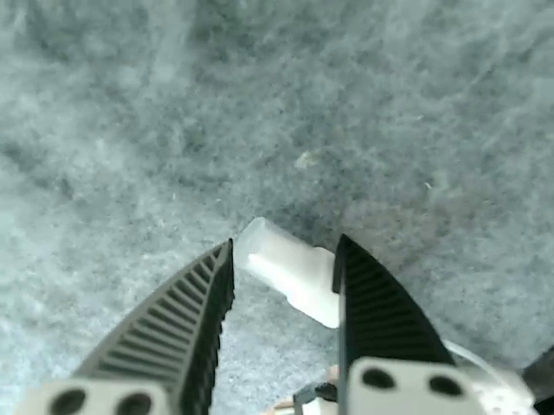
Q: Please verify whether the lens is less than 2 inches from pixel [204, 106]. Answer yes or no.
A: no
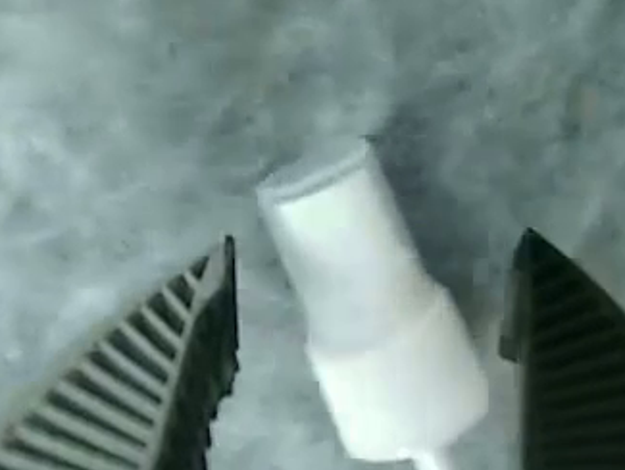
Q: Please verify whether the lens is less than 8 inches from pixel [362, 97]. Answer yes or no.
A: yes
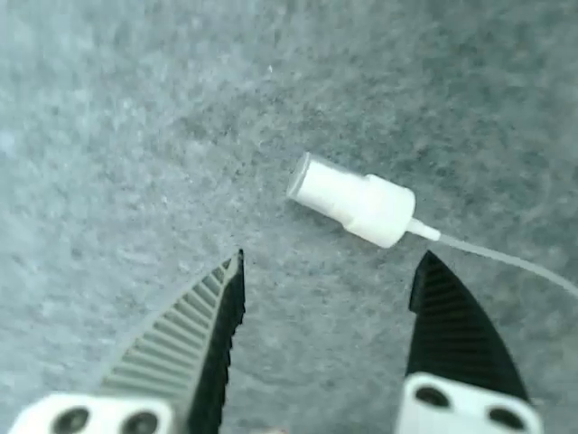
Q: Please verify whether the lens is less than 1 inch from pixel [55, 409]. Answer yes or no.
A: no
